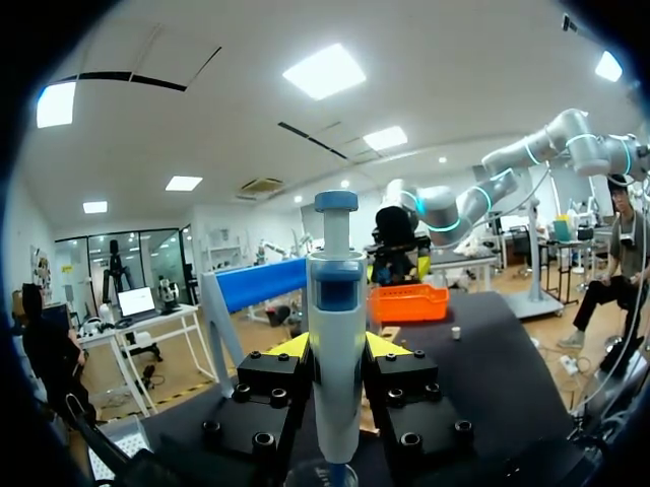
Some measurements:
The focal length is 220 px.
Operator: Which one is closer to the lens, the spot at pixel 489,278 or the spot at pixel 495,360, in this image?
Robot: The spot at pixel 495,360.
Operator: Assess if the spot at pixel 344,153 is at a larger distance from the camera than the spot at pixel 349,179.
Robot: No.
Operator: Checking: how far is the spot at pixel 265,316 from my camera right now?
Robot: Roughly 11.8 ft.
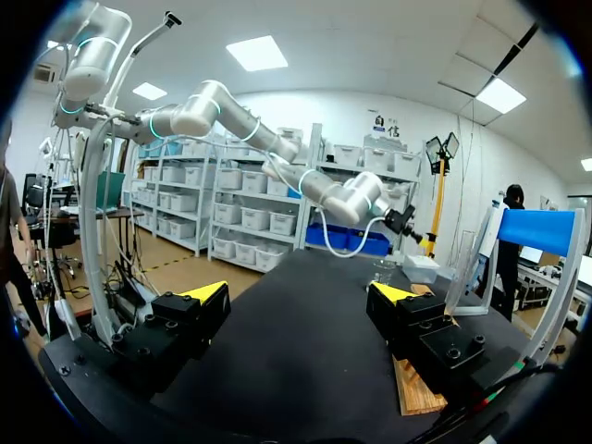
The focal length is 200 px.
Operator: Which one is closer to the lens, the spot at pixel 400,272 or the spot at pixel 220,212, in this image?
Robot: The spot at pixel 400,272.
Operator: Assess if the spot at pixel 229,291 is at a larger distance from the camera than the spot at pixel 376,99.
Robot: No.
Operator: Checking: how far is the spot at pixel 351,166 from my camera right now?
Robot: Roughly 6.1 ft.
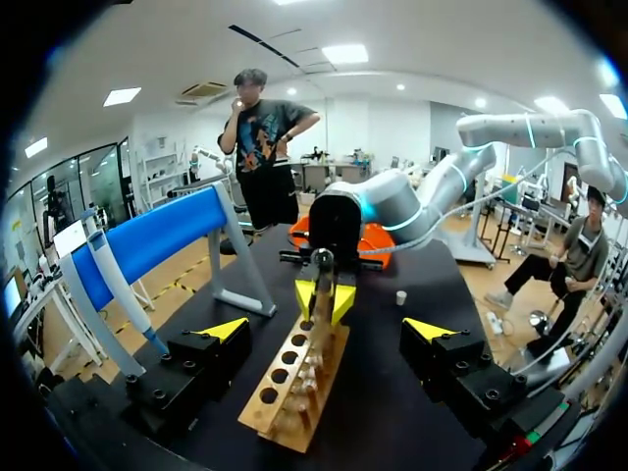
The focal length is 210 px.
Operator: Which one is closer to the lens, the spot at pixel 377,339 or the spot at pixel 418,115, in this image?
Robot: The spot at pixel 377,339.
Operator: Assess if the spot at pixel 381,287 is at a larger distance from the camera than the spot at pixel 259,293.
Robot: Yes.
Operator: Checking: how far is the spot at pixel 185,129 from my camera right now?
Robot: Roughly 11.7 ft.
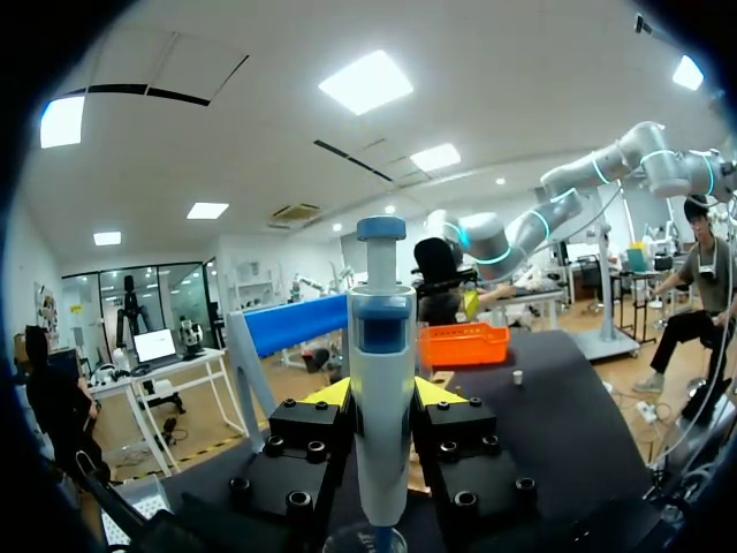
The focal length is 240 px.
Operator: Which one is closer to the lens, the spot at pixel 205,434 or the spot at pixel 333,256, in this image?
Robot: The spot at pixel 205,434.
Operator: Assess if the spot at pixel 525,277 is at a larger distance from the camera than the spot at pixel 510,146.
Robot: No.
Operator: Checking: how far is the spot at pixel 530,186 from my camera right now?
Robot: Roughly 13.9 ft.
